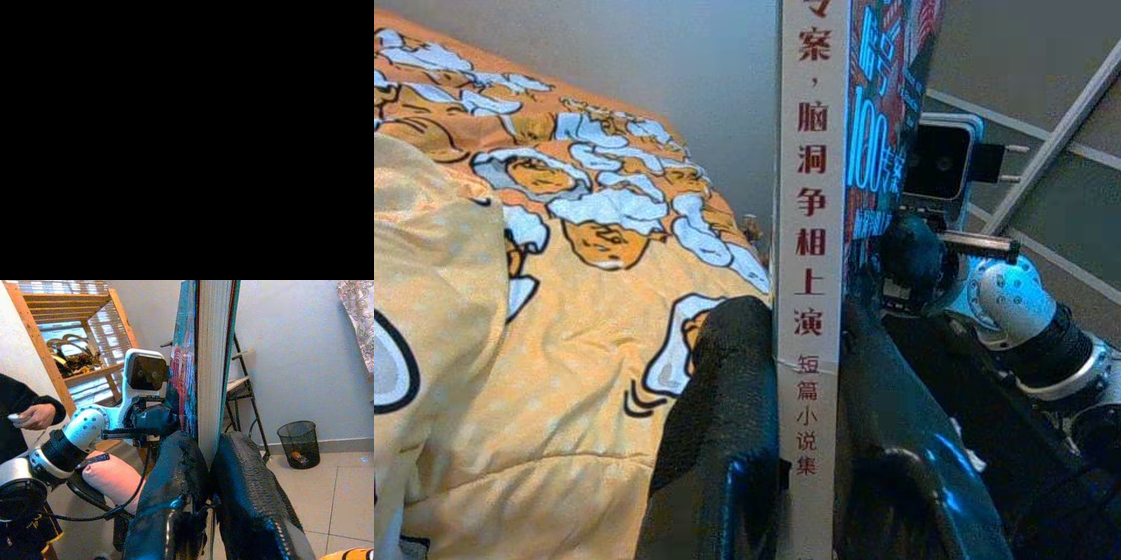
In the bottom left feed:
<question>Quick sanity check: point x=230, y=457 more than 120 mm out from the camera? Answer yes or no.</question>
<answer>No</answer>
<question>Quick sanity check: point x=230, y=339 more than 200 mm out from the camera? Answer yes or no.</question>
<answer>No</answer>
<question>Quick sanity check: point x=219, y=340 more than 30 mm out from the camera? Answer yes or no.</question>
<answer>Yes</answer>
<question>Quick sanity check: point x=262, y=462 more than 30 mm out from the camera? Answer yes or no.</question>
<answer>Yes</answer>
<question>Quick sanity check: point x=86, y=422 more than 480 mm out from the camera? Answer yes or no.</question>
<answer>No</answer>
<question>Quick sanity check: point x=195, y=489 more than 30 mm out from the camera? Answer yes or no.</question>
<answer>Yes</answer>
